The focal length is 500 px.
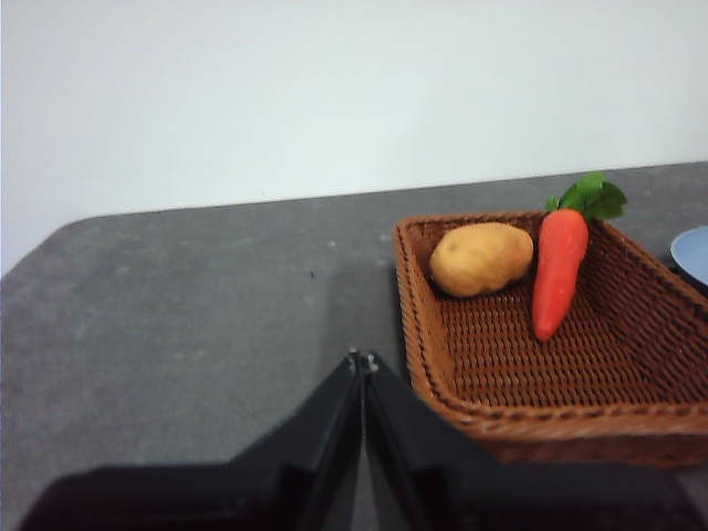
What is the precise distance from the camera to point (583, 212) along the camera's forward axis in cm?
44.8

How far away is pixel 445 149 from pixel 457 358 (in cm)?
43.7

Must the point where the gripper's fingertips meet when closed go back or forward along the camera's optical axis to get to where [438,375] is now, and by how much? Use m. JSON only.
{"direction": "forward", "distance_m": 0.143}

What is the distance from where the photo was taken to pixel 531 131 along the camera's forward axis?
2.414 feet

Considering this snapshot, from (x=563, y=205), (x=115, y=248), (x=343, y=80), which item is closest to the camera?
(x=563, y=205)

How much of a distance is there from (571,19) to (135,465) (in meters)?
0.712

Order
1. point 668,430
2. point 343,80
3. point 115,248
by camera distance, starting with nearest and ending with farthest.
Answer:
point 668,430 < point 115,248 < point 343,80

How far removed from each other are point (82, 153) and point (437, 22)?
50.5cm

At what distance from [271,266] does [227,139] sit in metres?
0.248

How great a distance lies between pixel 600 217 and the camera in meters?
0.445

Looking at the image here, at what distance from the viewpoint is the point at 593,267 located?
0.441 m

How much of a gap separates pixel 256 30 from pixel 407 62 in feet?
0.657

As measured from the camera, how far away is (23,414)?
0.349 meters

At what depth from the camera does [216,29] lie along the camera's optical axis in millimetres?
637

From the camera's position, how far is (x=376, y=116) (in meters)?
0.702

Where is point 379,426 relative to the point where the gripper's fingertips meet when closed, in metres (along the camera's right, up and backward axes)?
(0.003, -0.004, 0.036)

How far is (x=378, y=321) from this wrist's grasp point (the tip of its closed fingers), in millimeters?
298

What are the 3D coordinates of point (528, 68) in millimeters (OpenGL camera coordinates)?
(228, 272, -693)

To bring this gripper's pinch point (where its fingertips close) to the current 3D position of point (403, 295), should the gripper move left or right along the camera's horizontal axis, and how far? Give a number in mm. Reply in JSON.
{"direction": "right", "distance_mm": 29}

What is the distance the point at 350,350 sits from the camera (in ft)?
1.299

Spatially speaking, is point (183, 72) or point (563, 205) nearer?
point (563, 205)

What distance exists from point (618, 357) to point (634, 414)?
0.425 feet

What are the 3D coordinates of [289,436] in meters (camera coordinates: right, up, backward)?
(-0.013, -0.029, -0.087)

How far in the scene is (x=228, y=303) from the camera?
1.551 ft

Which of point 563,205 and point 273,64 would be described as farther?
point 273,64

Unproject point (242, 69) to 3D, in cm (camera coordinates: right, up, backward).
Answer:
(-15.6, 25.8, -66.1)

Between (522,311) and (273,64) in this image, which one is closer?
(522,311)
